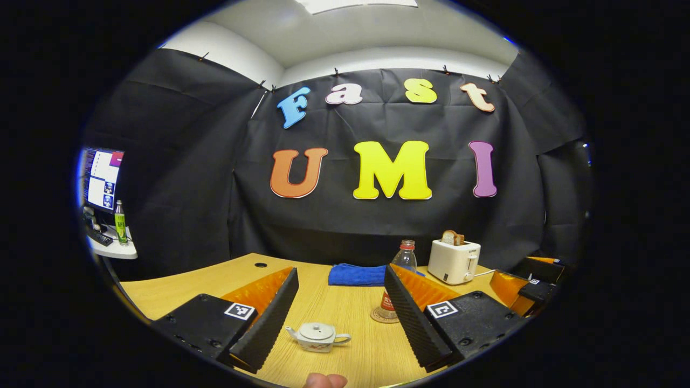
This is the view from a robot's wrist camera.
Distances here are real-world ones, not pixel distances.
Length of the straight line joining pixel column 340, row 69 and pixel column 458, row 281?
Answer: 154.9 cm
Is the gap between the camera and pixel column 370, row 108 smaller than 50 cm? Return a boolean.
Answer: false
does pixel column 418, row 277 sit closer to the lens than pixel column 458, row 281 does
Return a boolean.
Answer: true
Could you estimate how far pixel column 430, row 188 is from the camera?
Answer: 62.8 cm
